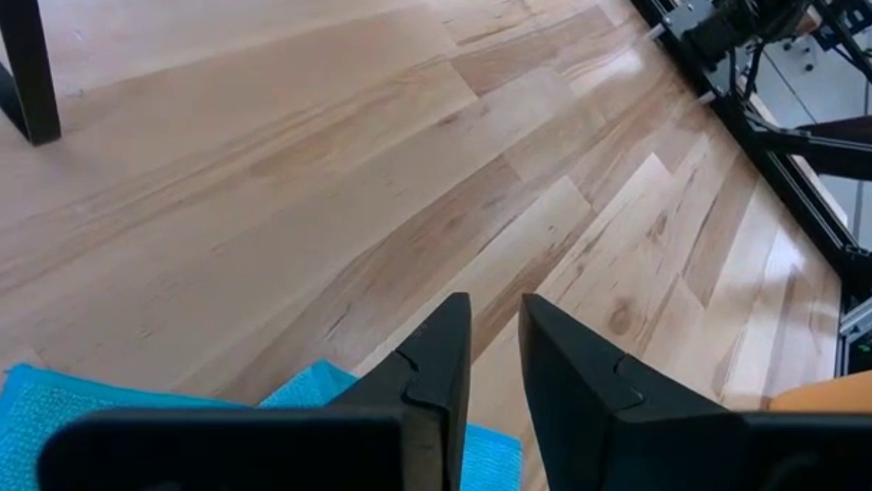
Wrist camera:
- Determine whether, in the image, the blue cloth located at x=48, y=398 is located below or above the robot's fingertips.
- Below.
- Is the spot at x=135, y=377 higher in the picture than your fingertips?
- No.
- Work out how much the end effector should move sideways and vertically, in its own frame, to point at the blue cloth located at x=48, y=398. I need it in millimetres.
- Left by 158 mm and down by 56 mm.
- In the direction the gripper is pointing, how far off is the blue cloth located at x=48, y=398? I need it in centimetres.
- Roughly 3.9 cm.
